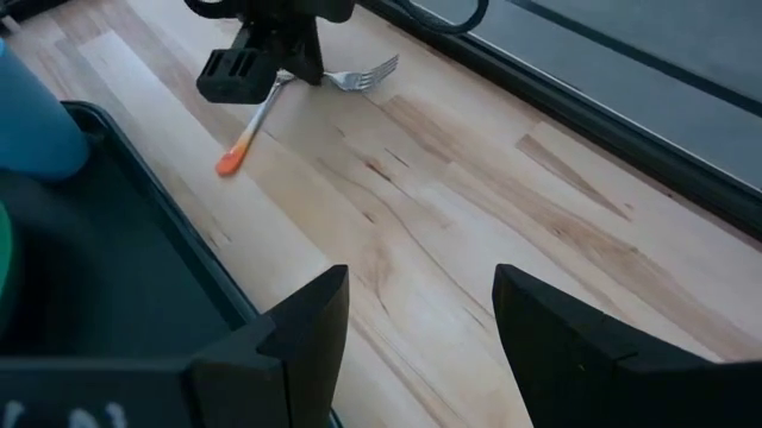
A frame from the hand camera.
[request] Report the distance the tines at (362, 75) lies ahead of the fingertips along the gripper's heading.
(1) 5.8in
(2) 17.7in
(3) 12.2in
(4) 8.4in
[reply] 3
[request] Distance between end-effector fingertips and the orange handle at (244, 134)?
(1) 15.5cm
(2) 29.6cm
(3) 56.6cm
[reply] 2
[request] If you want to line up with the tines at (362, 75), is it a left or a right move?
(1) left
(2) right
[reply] 1
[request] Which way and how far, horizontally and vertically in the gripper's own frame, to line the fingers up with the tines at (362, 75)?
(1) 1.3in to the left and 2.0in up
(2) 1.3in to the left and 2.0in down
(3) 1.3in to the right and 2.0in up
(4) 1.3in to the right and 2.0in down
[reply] 1
